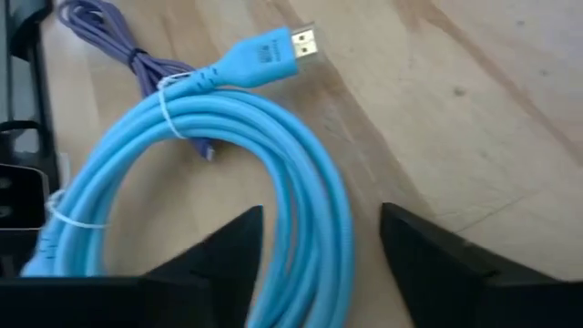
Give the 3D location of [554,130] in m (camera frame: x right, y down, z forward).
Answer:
(0.068, -0.009, 0.075)

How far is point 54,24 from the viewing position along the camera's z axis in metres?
0.173

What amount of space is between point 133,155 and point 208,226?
37 mm

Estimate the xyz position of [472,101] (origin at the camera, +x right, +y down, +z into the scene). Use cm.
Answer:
(5.1, -1.8, 8.3)

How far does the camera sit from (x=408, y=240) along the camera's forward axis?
0.080 metres

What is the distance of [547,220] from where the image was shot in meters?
0.073

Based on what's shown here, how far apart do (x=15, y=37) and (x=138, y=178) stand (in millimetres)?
138

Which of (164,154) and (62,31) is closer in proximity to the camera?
(164,154)

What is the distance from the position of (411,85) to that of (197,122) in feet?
0.229

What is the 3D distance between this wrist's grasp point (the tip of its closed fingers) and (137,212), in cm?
7.6

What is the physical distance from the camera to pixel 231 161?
0.354ft

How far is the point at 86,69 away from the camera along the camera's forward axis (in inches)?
6.06

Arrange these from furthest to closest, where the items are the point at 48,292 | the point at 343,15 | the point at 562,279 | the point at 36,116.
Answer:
the point at 36,116 > the point at 343,15 > the point at 562,279 > the point at 48,292

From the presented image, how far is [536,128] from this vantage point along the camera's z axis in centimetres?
7.7

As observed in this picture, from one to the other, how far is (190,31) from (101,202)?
0.081 metres

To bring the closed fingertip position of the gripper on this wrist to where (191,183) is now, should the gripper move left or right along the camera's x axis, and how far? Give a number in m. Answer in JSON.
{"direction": "left", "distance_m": 0.050}

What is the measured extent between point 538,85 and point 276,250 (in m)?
0.086

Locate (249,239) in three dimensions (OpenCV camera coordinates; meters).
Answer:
(-0.012, 0.021, 0.083)

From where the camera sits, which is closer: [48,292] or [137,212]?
[48,292]

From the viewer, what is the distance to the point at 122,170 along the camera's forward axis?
0.358ft

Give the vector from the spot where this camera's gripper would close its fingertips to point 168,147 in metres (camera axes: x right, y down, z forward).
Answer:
(-0.062, -0.026, 0.012)

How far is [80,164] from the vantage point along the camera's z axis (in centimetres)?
14.2

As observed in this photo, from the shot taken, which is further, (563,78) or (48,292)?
(563,78)

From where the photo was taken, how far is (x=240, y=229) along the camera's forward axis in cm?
8.2

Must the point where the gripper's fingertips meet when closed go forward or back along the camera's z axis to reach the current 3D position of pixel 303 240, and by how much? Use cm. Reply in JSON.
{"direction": "back", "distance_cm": 2.1}

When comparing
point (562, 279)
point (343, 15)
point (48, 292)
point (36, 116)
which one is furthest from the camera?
point (36, 116)

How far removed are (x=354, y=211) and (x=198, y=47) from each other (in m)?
0.096
